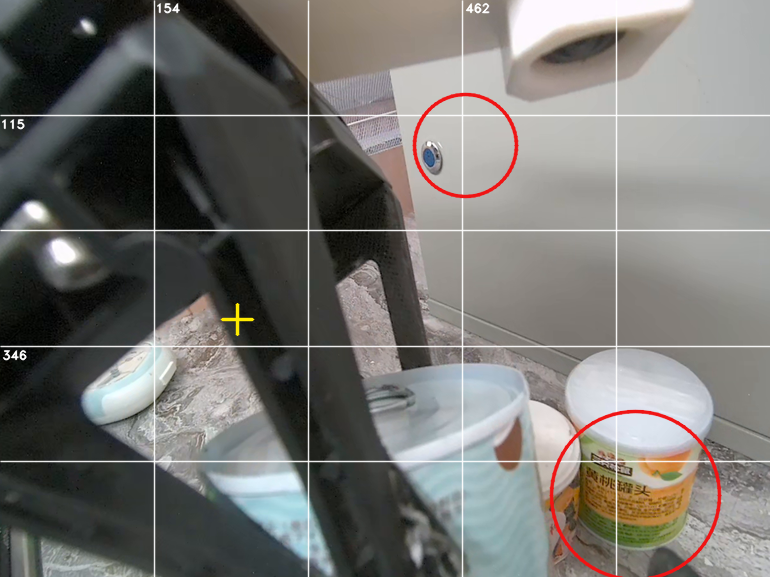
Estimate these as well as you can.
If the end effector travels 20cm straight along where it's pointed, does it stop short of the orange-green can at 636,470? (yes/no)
no

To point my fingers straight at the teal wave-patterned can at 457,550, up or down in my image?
up

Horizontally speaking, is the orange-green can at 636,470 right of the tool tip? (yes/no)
yes

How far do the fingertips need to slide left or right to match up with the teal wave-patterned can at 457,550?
right by 0.3cm

